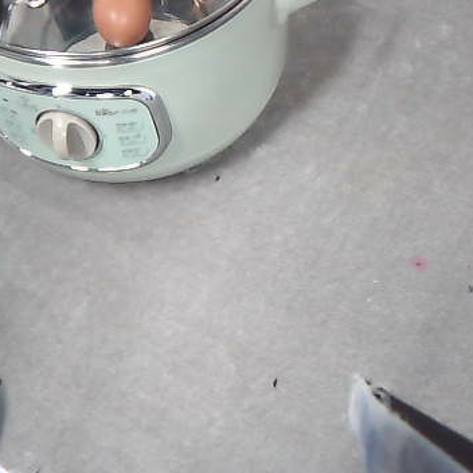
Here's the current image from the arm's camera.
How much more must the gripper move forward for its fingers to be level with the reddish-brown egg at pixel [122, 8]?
around 34.9 centimeters
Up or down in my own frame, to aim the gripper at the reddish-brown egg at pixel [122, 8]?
up
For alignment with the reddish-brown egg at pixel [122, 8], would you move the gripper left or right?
left
